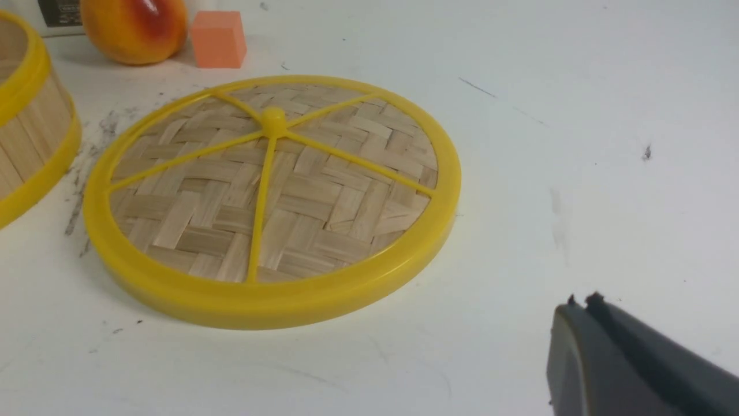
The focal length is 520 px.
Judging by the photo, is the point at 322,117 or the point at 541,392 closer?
the point at 541,392

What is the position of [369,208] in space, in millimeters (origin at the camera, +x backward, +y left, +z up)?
(-281, 6, 5)

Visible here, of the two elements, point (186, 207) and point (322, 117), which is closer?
point (186, 207)

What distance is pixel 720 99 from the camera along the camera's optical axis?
1.345ft

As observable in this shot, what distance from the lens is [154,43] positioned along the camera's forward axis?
17.16 inches

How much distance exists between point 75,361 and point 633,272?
0.928 ft

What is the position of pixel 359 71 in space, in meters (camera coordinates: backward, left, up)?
(-0.448, 0.018, 0.125)

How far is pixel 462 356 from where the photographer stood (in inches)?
9.67

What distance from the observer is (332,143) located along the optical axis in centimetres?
31.3

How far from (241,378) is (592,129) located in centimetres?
29.3

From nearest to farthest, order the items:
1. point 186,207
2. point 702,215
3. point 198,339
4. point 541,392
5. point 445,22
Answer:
point 541,392
point 198,339
point 186,207
point 702,215
point 445,22

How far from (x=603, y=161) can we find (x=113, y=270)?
304 millimetres

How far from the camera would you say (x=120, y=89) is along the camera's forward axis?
0.429 meters

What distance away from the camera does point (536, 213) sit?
1.037ft

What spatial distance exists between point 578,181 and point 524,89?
116mm

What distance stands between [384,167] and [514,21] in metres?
0.301

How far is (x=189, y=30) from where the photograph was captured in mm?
473

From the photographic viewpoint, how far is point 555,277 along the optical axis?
280 mm

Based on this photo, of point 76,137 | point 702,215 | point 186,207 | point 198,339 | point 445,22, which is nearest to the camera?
point 198,339

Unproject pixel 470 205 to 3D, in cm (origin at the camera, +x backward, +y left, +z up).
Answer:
(-32.2, -5.5, 0.7)

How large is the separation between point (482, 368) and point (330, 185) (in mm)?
124

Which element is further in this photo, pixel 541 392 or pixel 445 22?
pixel 445 22

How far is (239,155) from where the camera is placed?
11.89 inches
